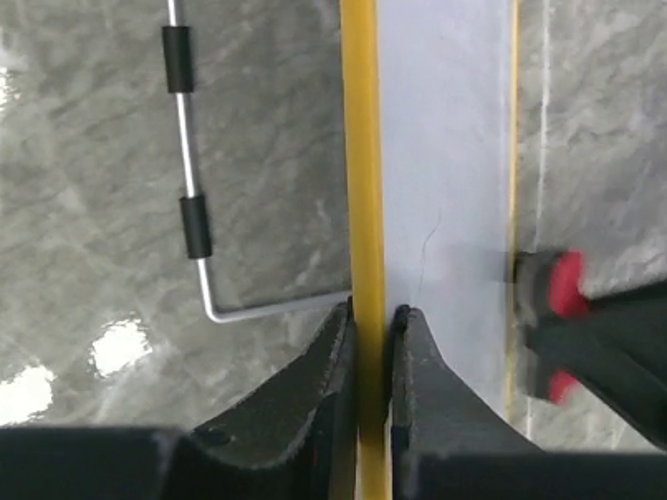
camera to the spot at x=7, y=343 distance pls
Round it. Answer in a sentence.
As far as I can tell, the spot at x=7, y=343 is 27 cm from the camera.

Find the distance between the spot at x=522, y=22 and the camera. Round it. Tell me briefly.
The spot at x=522, y=22 is at a depth of 32 cm.

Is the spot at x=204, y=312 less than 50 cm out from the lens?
yep

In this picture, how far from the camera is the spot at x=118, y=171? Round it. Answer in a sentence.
The camera is separated from the spot at x=118, y=171 by 27 cm.

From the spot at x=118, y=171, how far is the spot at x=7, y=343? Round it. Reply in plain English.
Straight-line distance, the spot at x=118, y=171 to the spot at x=7, y=343: 8 cm.

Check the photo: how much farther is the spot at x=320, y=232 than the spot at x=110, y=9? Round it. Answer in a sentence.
Behind the spot at x=110, y=9, at a greater camera distance, sits the spot at x=320, y=232, by 5 cm.

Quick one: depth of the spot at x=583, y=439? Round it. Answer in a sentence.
The camera sees the spot at x=583, y=439 at a depth of 41 cm.

